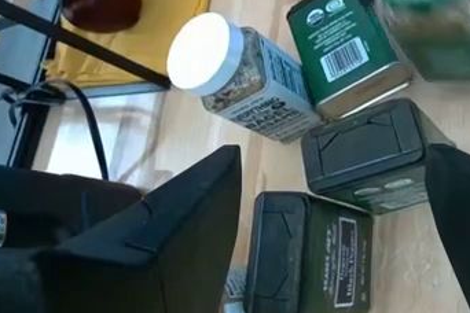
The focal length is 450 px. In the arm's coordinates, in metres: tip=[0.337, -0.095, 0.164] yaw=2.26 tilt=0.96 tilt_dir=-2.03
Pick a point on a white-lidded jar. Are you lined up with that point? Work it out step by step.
White-lidded jar: at (231, 76)
Going straight down, the gripper lands at: (463, 254)
Error right in the picture ≈ -0.081 m
Error up in the picture ≈ 0.084 m
Picture right, in the arm's axes = (cos(yaw), sin(yaw)) = (cos(2.26), sin(2.26)) = (-0.636, 0.772)
Picture up, in the arm's axes = (-sin(yaw), cos(yaw)) = (-0.772, -0.636)
Move = error right × picture right + error up × picture up = -0.081 × (-0.636, 0.772) + 0.084 × (-0.772, -0.636) = (-0.013, -0.116) m
New position = tip + move = (0.337, -0.095) + (-0.013, -0.116) = (0.324, -0.211) m
Distance to move = √((-0.013)² + (-0.116)²) = 0.117 m
Lined up (within 0.02 m)? 0.117 ≥ 0.02, so no
